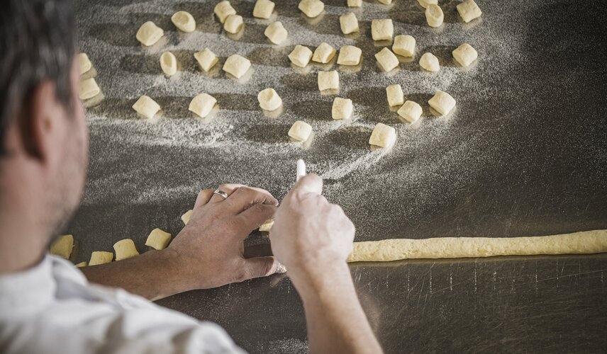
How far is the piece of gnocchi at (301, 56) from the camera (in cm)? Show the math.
Edge pixels: (307, 47), (293, 64)
Actual size ~ 2.8 cm
Size in the image = sqrt((307 - 293)**2 + (64 - 47)**2) = 22 px
Focal length ~ 1040 px
Depth = focal length * actual size / size in the image = 1040 * 2.8 / 22 = 132.4 cm
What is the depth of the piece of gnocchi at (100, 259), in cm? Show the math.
Edge pixels: (90, 258), (113, 256)
Actual size ~ 2.7 cm
Size in the image = sqrt((113 - 90)**2 + (258 - 256)**2) = 23 px
Depth = focal length * actual size / size in the image = 1040 * 2.7 / 23 = 122.1 cm
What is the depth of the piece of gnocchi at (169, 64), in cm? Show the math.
Edge pixels: (168, 51), (168, 76)
Actual size ~ 3.2 cm
Size in the image = 76 - 51 = 25 px
Depth = focal length * actual size / size in the image = 1040 * 3.2 / 25 = 133.1 cm
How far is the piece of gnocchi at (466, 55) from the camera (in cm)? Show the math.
Edge pixels: (456, 62), (473, 47)
Actual size ~ 2.8 cm
Size in the image = sqrt((473 - 456)**2 + (62 - 47)**2) = 23 px
Depth = focal length * actual size / size in the image = 1040 * 2.8 / 23 = 126.6 cm
